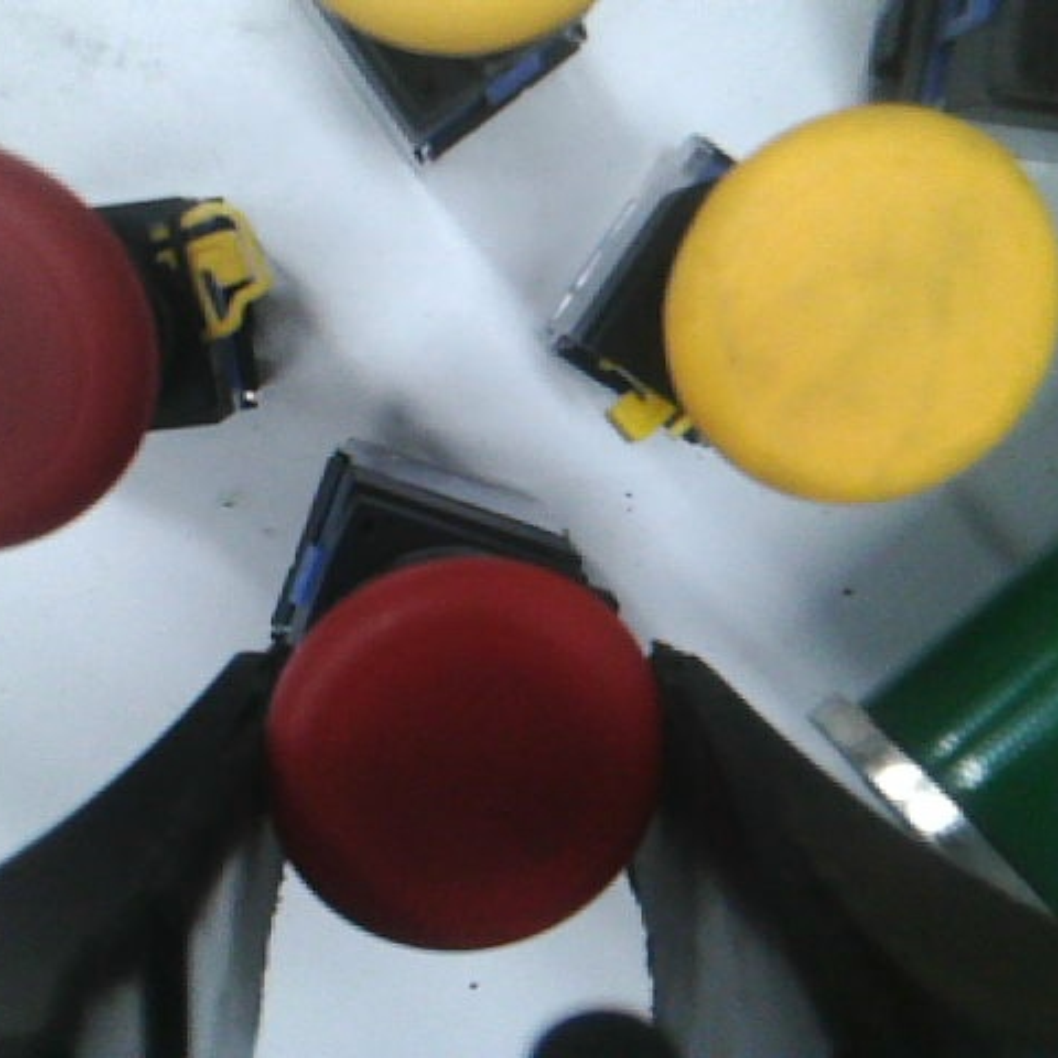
### I'd like to know the width of the yellow button at (867, 298). Tell me briefly.
The yellow button at (867, 298) is roughly 1.5in across.

